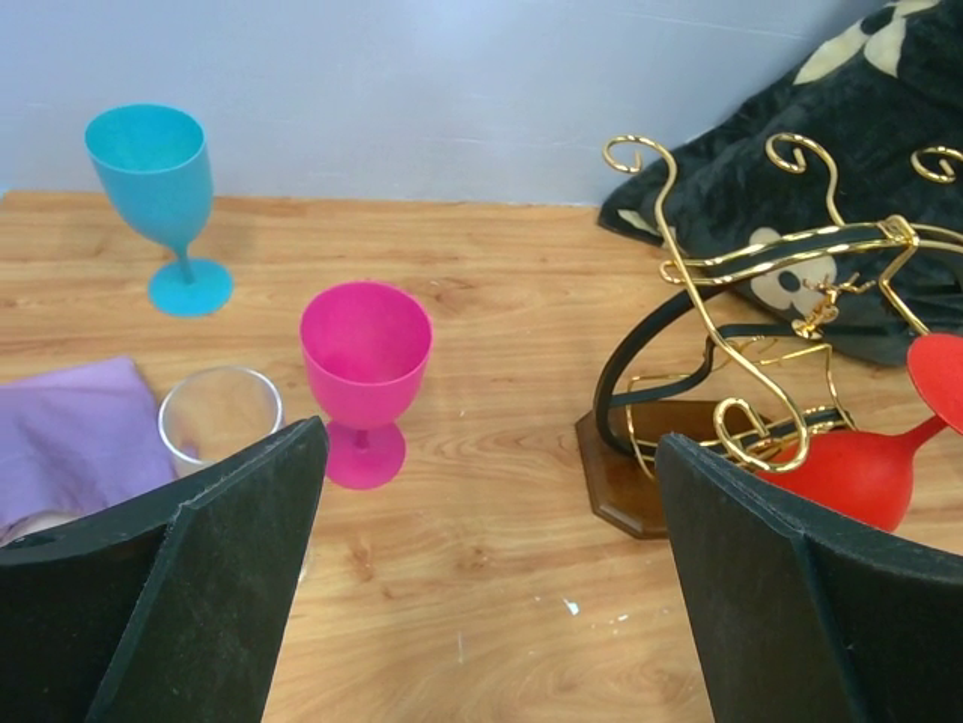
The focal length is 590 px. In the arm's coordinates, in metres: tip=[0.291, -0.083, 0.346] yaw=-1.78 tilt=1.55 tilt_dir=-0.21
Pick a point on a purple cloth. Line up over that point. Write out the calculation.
Purple cloth: pixel (82, 448)
Spot straight below the gripper: (399, 686)
Offset right in the picture ≈ -0.246 m
Offset up in the picture ≈ 0.129 m
Picture right, in the arm's axes = (cos(yaw), sin(yaw)) = (cos(-1.78), sin(-1.78)) = (-0.208, -0.978)
Picture up, in the arm's axes = (-sin(yaw), cos(yaw)) = (0.978, -0.208)
Move = offset right * picture right + offset up * picture up = -0.246 * (-0.208, -0.978) + 0.129 * (0.978, -0.208) = (0.177, 0.214) m
Target = tip + move = (0.291, -0.083) + (0.177, 0.214) = (0.468, 0.131) m
Length of the move = sqrt(0.177^2 + 0.214^2) = 0.278 m
Already lined up (within 0.02 m)? 0.278 >= 0.02, so no
